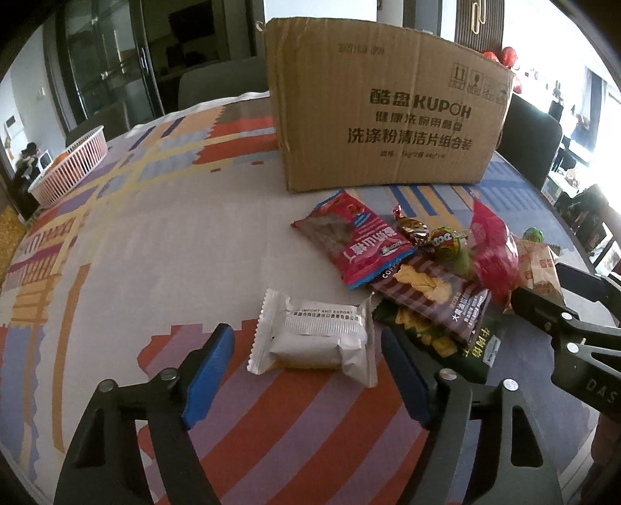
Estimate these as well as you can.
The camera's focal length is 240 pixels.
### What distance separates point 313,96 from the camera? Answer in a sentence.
That's 13.5 cm.

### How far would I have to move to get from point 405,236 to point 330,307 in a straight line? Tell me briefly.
8.1 cm

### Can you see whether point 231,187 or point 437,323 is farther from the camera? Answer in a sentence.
That's point 231,187.

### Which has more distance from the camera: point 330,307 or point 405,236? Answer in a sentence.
Point 405,236 is deeper.

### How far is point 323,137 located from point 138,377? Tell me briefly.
Close to 21.5 cm.

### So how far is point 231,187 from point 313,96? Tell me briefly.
Somewhere around 12.5 cm.

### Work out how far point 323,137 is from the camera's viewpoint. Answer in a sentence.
That's 16.3 cm.

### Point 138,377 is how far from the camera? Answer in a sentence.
It's 11.3 cm away.

